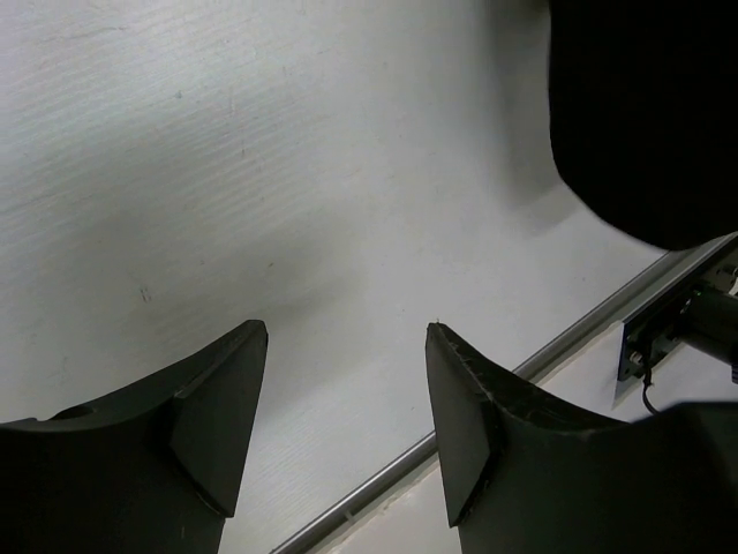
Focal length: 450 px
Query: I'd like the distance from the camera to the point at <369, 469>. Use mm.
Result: 310 mm.
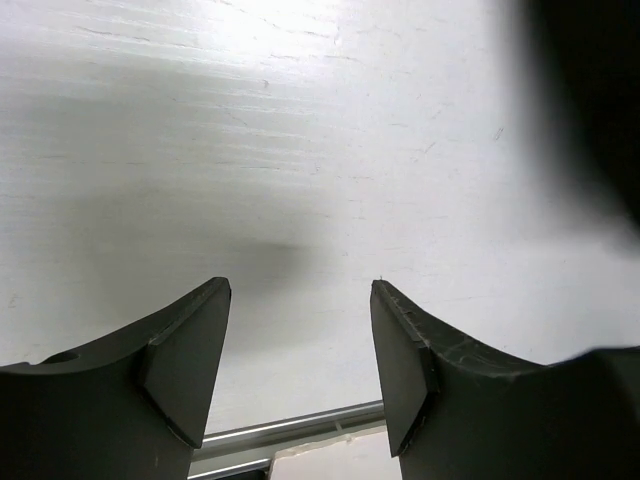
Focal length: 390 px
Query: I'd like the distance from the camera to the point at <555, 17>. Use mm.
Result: 172 mm.
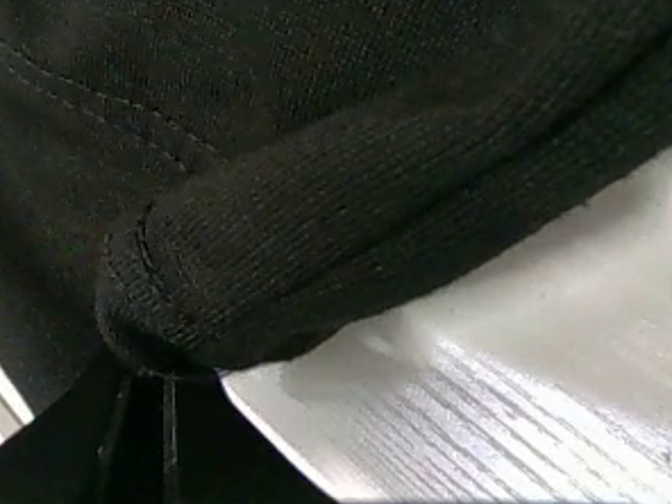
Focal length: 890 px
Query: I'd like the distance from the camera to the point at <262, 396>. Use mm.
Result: 161 mm.
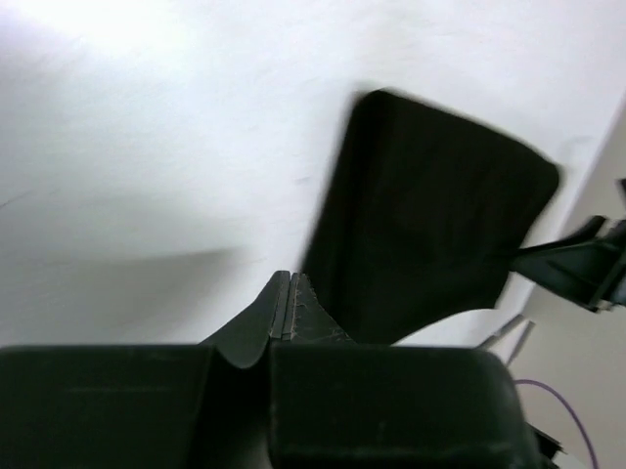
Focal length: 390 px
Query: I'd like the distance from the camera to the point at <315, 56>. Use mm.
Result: 158 mm.
